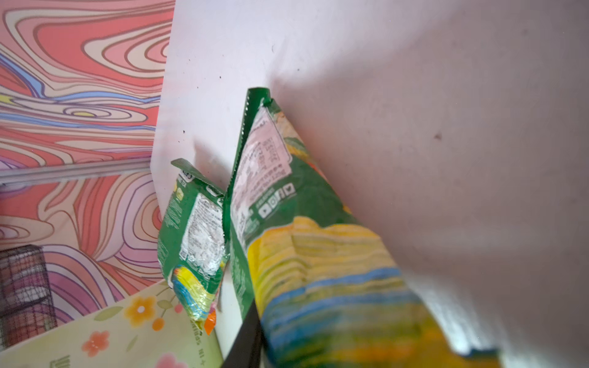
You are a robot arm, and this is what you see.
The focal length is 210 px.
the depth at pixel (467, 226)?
0.070 meters
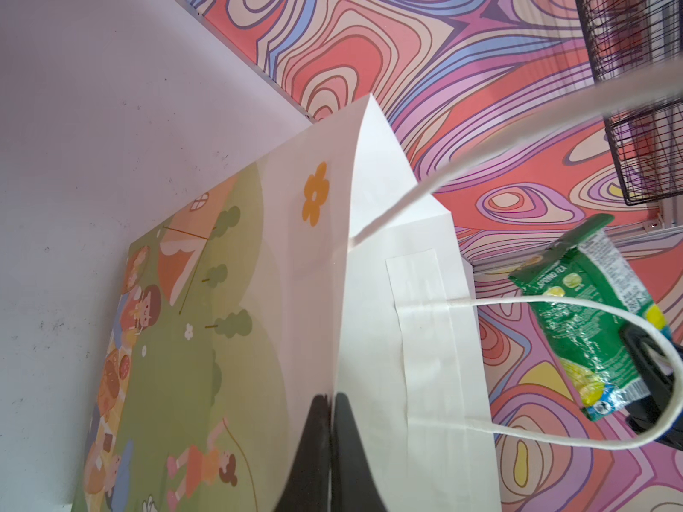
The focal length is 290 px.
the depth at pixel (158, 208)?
0.307 meters
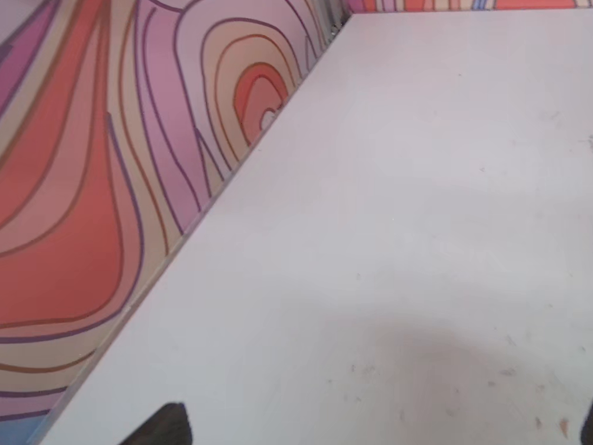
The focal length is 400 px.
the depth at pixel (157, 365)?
0.302 meters
